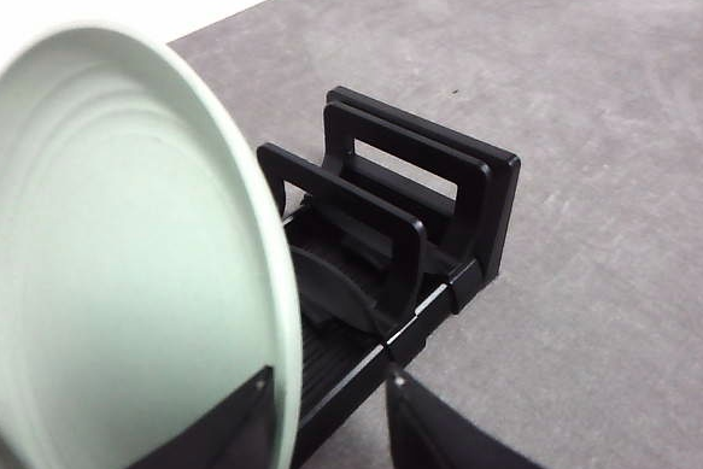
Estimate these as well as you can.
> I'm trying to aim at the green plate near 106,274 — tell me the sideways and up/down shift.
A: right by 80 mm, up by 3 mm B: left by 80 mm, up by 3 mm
B
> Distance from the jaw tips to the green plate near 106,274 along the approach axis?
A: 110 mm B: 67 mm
B
